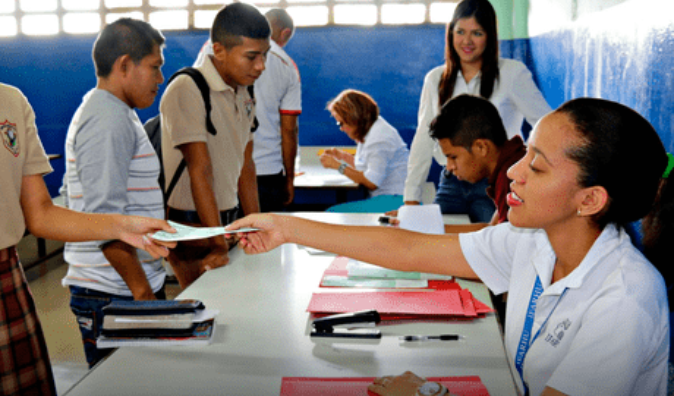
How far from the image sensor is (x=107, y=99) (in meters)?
1.90

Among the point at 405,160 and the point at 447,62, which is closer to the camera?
the point at 447,62

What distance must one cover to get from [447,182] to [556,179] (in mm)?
1776

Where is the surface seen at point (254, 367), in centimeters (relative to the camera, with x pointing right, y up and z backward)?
(-16, -33, -139)

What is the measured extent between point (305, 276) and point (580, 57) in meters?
1.94

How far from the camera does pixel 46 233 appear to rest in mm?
1566

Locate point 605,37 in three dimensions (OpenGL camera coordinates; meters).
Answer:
(1.00, 0.60, -2.76)

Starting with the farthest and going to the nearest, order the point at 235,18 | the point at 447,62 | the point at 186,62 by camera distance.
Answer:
the point at 186,62, the point at 447,62, the point at 235,18

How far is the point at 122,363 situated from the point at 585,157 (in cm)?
94

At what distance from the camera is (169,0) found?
6.93 meters

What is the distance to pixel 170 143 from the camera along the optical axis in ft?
7.82

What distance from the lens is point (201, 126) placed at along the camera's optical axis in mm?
2284

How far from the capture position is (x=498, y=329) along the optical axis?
5.37 ft

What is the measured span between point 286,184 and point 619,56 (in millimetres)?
1877

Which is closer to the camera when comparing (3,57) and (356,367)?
(356,367)

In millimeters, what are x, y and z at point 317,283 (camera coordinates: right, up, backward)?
(-56, -238, -2012)

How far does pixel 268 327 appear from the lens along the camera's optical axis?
1628 millimetres

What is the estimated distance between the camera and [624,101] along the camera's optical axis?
245 cm

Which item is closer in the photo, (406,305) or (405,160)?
(406,305)

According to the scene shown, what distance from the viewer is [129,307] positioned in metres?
1.54

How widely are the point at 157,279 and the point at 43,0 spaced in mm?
6071

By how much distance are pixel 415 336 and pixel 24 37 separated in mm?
6793

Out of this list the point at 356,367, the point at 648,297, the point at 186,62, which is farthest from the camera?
the point at 186,62
